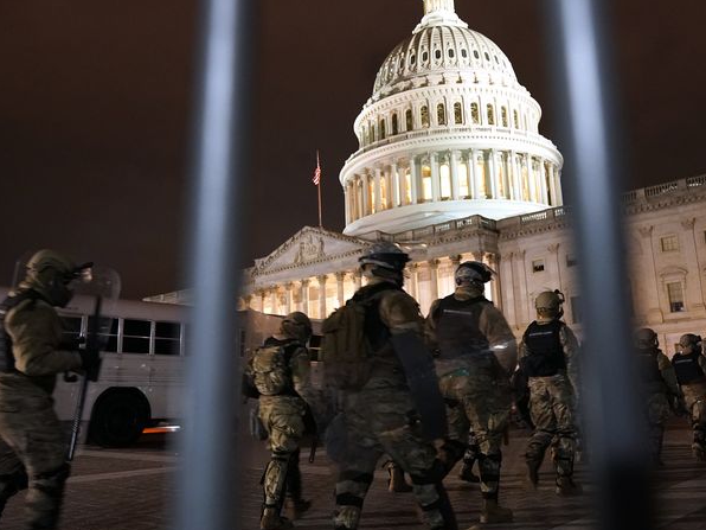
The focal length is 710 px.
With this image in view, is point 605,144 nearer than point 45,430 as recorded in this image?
Yes

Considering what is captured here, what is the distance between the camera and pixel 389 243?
5.51m

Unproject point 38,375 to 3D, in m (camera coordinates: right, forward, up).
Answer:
(-2.06, 4.69, -0.72)

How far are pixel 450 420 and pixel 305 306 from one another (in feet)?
172

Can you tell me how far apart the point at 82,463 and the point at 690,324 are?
41535mm

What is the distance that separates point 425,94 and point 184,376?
7203 cm

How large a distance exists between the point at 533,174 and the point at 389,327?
6747cm

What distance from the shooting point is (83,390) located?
227 inches

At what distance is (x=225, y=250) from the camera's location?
1.32 m

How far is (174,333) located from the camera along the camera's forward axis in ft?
59.3

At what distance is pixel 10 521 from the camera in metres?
7.15

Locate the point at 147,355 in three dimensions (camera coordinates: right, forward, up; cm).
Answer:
(-510, 1768, -224)

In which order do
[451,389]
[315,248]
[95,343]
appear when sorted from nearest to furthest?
[95,343]
[451,389]
[315,248]

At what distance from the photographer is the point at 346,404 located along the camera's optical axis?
500cm

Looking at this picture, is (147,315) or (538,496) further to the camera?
(147,315)

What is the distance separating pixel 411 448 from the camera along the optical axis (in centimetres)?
471

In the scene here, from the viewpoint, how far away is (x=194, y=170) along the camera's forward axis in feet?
4.49

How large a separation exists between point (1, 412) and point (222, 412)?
156 inches

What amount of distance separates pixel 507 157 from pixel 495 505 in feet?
211

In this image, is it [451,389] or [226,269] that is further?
[451,389]

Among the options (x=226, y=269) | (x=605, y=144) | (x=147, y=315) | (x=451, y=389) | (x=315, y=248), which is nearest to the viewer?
(x=605, y=144)

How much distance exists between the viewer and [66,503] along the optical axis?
787cm

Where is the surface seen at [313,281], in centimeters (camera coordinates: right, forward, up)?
(-330, 5908, -138)
